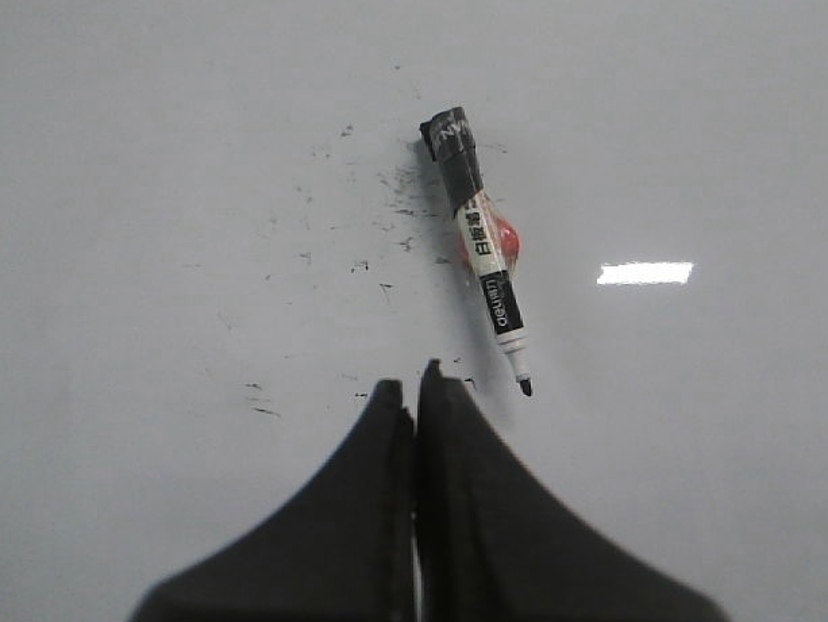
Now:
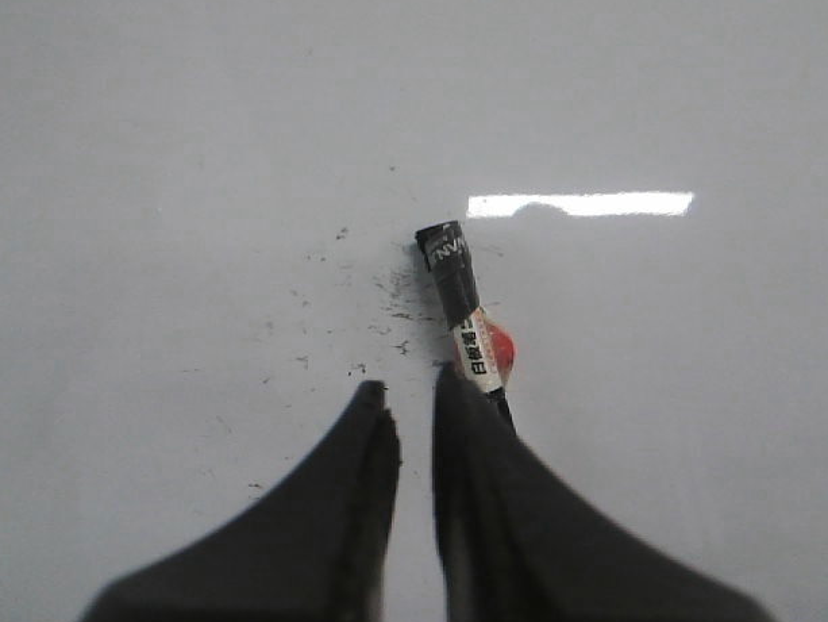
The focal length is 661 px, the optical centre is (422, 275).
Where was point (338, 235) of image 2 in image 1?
[343, 132]
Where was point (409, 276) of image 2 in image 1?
[414, 173]
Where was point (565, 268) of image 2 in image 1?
[569, 164]
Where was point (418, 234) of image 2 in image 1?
[422, 126]
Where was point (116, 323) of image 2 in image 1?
[120, 220]
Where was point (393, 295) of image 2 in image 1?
[397, 191]
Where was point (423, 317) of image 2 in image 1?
[427, 213]
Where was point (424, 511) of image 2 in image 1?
hidden
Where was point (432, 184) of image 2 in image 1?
[437, 82]
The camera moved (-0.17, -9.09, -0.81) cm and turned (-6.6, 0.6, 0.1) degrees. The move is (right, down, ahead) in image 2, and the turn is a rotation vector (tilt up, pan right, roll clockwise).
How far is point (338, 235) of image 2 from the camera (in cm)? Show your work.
In image 1: (343, 132)
Lens distortion: small
Without the rotation = (343, 132) rotated by (6.6, -0.6, -0.1) degrees = (333, 50)
Disparity in y = 50 − 235 = -185 px
Pixels from centre = 50 − 275 = -225 px
Depth = (focal length × move down − pixels from centre × move ahead) / disparity = (661 × (-9.09) − (-225) × (-0.81)) / (-185) = (-6008.49 − 182.25) / (-185) = -6190.74 / (-185) = 33.5 cm
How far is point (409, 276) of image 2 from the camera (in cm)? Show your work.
In image 1: (414, 173)
Lens distortion: small
Without the rotation = (414, 173) rotated by (6.6, -0.6, -0.1) degrees = (407, 93)
Disparity in y = 93 − 276 = -183 px
Pixels from centre = 93 − 275 = -182 px
Depth = (focal length × move down − pixels from centre × move ahead) / disparity = (661 × (-9.09) − (-182) × (-0.81)) / (-183) = (-6008.49 − 147.42) / (-183) = -6155.91 / (-183) = 33.6 cm
